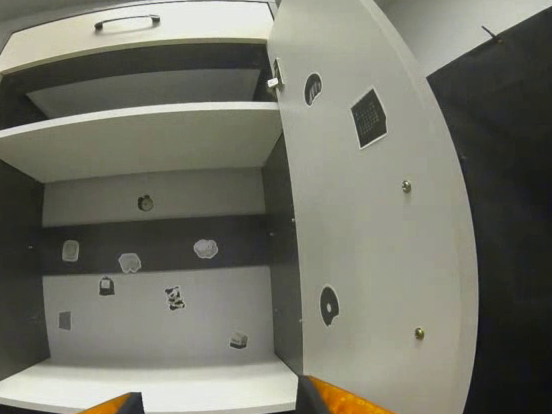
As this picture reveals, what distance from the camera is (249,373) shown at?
52.8cm

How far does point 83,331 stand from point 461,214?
75.1 centimetres

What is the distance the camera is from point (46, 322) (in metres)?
0.554

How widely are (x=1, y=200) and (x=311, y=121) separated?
0.538 metres

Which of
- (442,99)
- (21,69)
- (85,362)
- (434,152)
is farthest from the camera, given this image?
(442,99)

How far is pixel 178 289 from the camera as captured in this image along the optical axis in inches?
26.33

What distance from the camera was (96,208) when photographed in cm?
65.3

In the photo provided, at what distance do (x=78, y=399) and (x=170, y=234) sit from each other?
17.58 inches

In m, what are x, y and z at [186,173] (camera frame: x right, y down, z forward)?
(-0.207, -0.093, 0.732)

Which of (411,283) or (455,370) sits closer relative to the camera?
(455,370)

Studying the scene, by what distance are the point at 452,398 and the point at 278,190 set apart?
51.1 cm

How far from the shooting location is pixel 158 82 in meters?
0.591

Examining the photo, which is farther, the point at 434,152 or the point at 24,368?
the point at 24,368

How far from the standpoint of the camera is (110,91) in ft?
1.898

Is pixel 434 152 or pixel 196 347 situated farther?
pixel 196 347

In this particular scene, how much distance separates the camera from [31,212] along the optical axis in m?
0.543

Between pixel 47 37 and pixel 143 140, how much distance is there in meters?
0.318

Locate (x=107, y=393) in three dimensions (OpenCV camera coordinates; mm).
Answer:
(-259, 335, 376)

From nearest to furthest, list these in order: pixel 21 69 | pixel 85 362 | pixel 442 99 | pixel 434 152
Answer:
pixel 434 152, pixel 21 69, pixel 85 362, pixel 442 99

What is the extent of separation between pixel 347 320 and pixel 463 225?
17.2cm

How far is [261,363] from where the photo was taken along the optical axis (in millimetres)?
593

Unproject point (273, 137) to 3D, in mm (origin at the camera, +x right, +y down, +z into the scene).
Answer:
(-1, -148, 589)

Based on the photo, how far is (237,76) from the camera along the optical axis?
0.622 metres
